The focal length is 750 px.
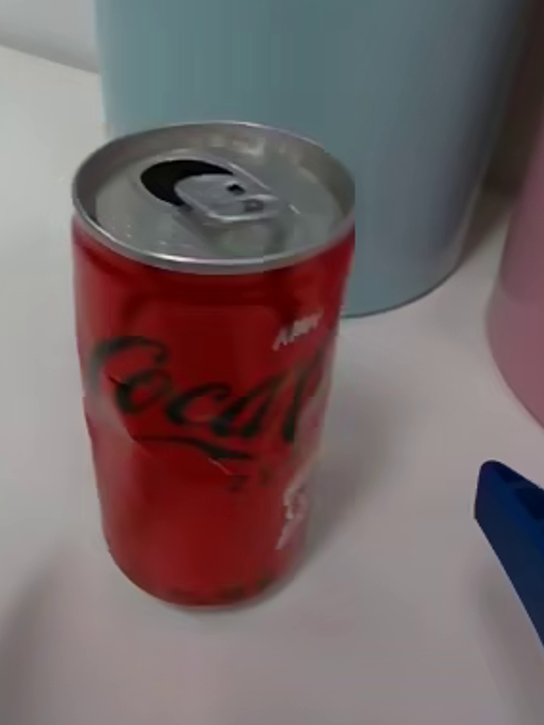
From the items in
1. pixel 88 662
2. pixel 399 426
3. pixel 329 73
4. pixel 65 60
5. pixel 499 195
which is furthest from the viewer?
pixel 65 60

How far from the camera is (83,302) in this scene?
0.442 feet

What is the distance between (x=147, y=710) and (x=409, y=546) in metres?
0.078

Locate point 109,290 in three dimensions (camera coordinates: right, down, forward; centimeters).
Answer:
(-2.7, -1.2, 12.5)

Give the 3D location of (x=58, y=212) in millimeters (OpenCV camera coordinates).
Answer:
(-91, -64, 309)

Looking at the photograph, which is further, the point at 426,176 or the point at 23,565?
the point at 426,176

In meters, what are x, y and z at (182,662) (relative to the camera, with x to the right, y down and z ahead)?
(-0.021, 0.068, 0.176)

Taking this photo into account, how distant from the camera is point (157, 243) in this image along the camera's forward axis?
0.398 feet

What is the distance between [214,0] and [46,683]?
0.178 meters

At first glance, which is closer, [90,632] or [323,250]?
[323,250]

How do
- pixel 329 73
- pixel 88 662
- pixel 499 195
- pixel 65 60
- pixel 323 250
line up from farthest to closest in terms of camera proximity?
pixel 65 60 → pixel 499 195 → pixel 329 73 → pixel 88 662 → pixel 323 250

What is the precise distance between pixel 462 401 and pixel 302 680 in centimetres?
10.6

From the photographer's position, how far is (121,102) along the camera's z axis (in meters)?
0.246

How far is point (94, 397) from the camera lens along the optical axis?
14.8 cm

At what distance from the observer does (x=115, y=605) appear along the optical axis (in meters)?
0.184

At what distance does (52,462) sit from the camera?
21.3 centimetres

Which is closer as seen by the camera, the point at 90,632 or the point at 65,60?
the point at 90,632

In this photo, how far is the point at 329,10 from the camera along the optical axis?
19.6 cm

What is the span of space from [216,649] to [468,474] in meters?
0.089

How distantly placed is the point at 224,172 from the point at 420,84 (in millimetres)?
102

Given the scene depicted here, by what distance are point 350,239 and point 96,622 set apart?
11.1 centimetres

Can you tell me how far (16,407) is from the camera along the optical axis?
0.745 feet

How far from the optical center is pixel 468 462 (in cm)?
22.8
